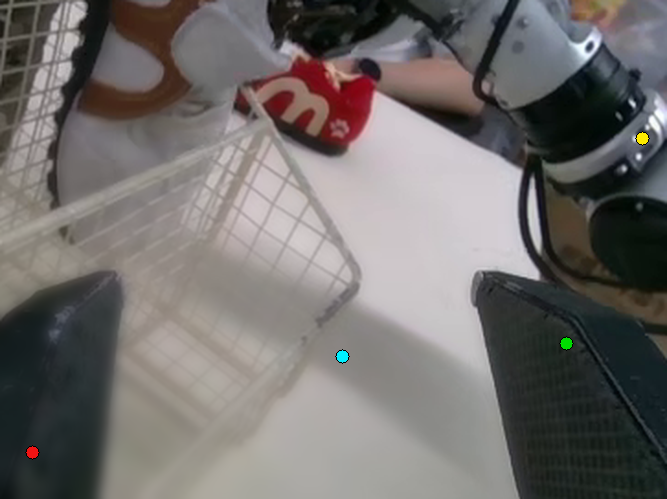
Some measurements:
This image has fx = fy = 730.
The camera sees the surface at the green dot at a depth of 8.0 cm.
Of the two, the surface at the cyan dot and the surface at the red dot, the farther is the surface at the cyan dot.
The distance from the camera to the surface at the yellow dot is 38.6 cm.
